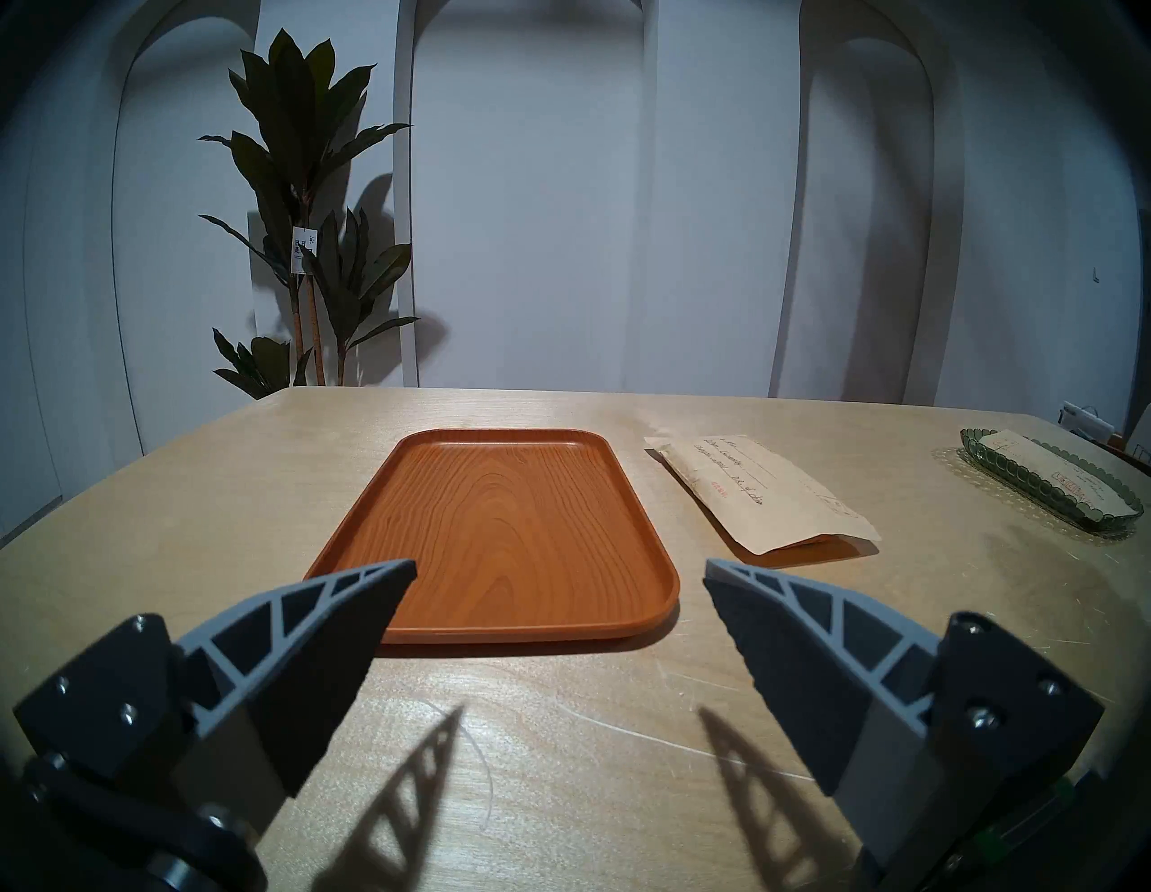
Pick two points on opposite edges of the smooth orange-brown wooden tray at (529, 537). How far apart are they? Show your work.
Physical size ≈ 17.3 cm
Opposite edges: (330, 538), (655, 533)
Size in pixels = √((655 - 330)² + (538 - 533)²) = 325 px
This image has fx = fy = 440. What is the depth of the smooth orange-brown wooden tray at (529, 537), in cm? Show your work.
Distance from the camera = focal length × physical size / size in pixels = 440 × 17.3 / 325 = 23.4 cm
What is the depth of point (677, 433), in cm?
43.1
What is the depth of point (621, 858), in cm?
9.9
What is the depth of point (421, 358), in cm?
162.4
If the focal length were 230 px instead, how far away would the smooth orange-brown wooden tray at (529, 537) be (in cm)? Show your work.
Distance from the camera = focal length × physical size / size in pixels = 230 × 17.3 / 325 = 12.2 cm
